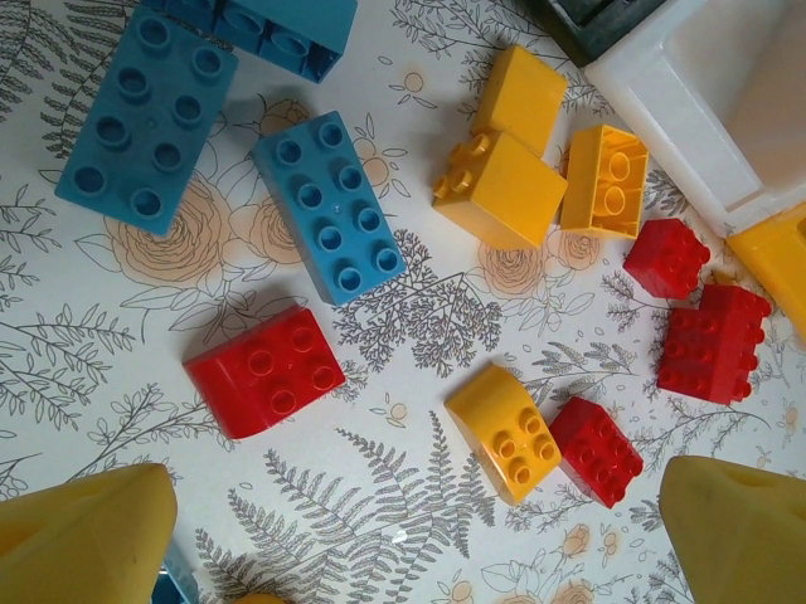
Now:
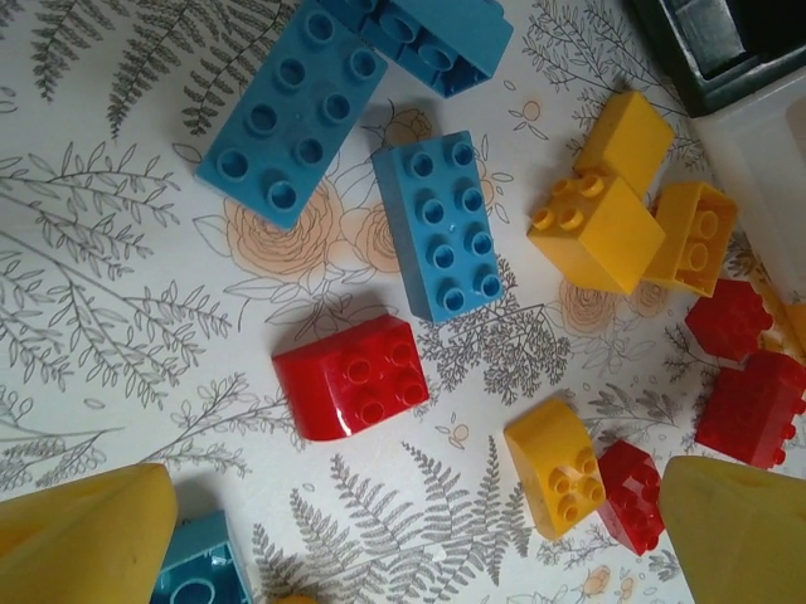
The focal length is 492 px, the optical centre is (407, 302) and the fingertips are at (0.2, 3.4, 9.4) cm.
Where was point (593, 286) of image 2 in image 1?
[513, 246]
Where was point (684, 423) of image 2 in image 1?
[642, 370]
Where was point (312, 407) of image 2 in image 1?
[227, 405]
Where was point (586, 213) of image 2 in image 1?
[475, 173]
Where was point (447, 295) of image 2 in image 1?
[341, 275]
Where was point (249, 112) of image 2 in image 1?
[95, 127]
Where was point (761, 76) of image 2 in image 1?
[630, 16]
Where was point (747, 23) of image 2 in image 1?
out of view
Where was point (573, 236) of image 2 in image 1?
[467, 198]
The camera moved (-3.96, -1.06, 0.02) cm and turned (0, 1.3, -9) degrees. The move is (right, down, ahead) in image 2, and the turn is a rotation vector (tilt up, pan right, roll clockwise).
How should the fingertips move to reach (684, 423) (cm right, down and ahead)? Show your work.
In image 1: (642, 370)
Lens distortion: small
Without the rotation = (642, 370) rotated by (0, -1.3, 9) degrees = (615, 404)
Disparity in x = 615 - 684 = -69 px
Pixels from centre = 615 - 407 = 208 px
Depth = (focal length * move right - pixels from centre * move ahead) / disparity = (492 * (-3.96) - 208 * 0.02) / (-69) = (-1948.32 - 4.16) / (-69) = -1952.48 / (-69) = 28.3 cm
Right of the camera ~ 16.1 cm
Down from the camera ~ 7.0 cm
Offset = (right, down, depth) - fingertips = (16.1, 7.0, 28.3) - (0.2, 3.4, 9.4) = (15.9, 3.6, 18.9) cm
Between the fingers? no
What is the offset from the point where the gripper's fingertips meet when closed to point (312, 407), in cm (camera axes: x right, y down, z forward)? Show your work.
In image 1: (227, 405)
Lens distortion: small
Without the rotation = (227, 405) rotated by (0, -1.3, 9) degrees = (200, 375)
Disparity in x = 200 - 312 = -112 px
Pixels from centre = 200 - 407 = -207 px
Depth = (focal length * move right - pixels from centre * move ahead) / disparity = (492 * (-3.96) - (-207) * 0.02) / (-112) = (-1948.32 - (-4.14)) / (-112) = -1944.18 / (-112) = 17.4 cm
Right of the camera = (x - centre x) * depth / focal length = (312 - 407) * 17.4 / 492 = -3.4 cm
Down from the camera = (y - centre y) * depth / focal length = (407 - 302) * 17.4 / 492 = 3.7 cm
Offset = (right, down, depth) - fingertips = (-3.4, 3.7, 17.4) - (0.2, 3.4, 9.4) = (-3.6, 0.3, 8.0) cm
Between the fingers? no
